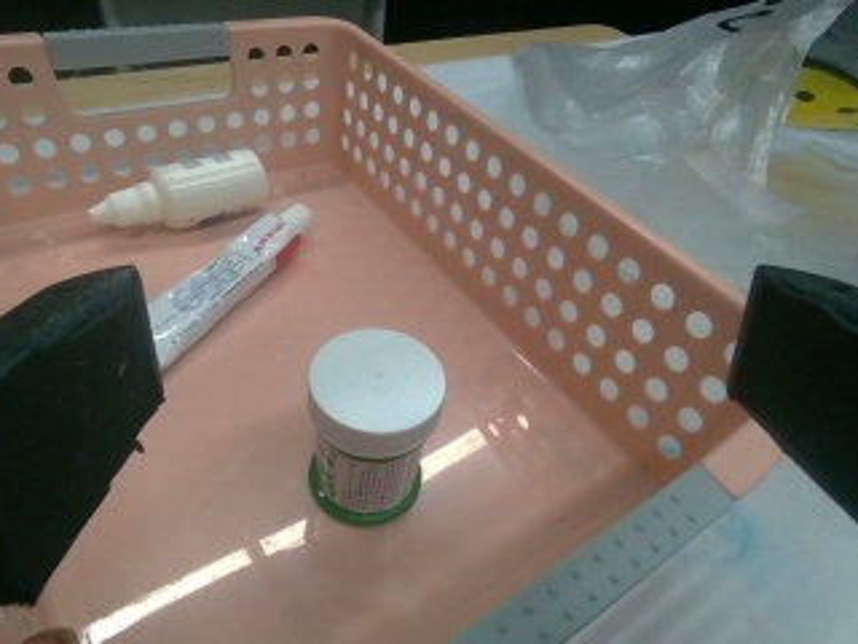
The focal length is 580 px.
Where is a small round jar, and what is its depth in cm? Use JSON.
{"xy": [379, 382], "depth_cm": 16.7}
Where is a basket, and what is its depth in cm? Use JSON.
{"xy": [467, 250], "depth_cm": 27.3}
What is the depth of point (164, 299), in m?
0.24
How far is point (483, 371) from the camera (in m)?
0.25
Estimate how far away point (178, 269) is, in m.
0.27
